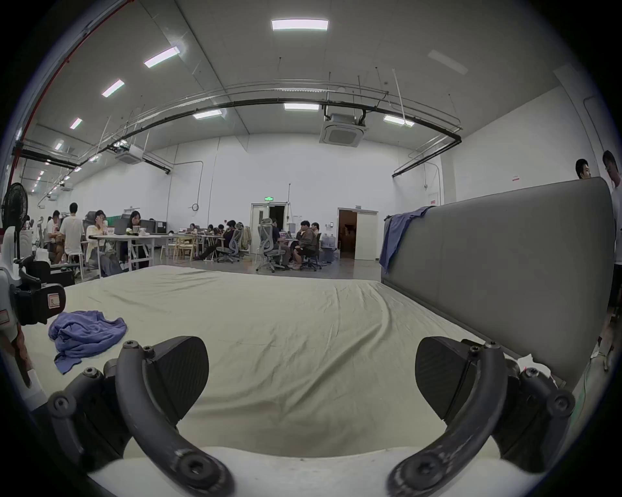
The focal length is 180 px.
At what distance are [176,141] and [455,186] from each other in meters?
13.240

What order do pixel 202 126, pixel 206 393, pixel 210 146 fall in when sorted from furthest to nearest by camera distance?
pixel 210 146
pixel 202 126
pixel 206 393

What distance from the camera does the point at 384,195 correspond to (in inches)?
288.43

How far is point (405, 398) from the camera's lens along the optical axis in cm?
26.1

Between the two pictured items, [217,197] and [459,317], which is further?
[217,197]

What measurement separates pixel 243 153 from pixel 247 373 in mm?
8566

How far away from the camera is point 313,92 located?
420.6 centimetres

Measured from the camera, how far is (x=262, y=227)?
403.3 centimetres

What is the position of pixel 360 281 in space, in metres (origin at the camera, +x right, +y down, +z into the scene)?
(0.377, 0.254, 1.352)

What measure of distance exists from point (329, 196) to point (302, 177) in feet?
4.611

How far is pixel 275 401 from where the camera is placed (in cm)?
27.0

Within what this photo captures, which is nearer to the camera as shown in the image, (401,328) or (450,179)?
(401,328)

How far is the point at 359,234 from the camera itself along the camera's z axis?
292.29 inches

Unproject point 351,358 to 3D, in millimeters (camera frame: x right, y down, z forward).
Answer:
(108, 293, 425)

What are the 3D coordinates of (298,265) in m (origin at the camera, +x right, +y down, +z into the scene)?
(-0.311, 0.428, 4.636)

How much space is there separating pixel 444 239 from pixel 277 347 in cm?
79.6

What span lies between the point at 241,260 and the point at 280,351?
5333mm

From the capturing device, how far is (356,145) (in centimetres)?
426.7

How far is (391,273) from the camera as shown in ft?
3.930

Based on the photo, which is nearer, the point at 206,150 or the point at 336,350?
the point at 336,350

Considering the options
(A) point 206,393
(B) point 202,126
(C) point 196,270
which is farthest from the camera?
(B) point 202,126

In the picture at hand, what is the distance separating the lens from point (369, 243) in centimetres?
745.2

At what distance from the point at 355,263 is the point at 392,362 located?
6298 mm
